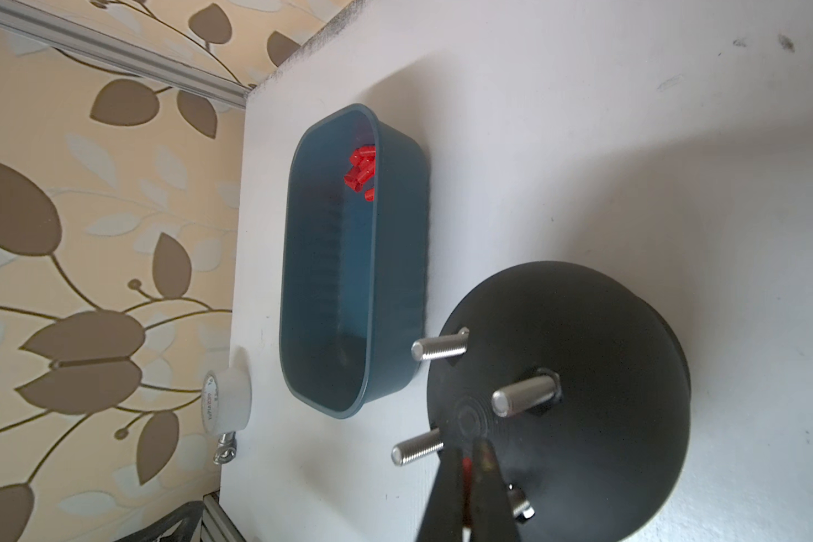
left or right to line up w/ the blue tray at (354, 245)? Left
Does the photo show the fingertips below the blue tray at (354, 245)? Yes
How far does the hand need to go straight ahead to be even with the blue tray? Around 31 cm
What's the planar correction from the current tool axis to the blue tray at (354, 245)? Left: 12 cm and down: 9 cm
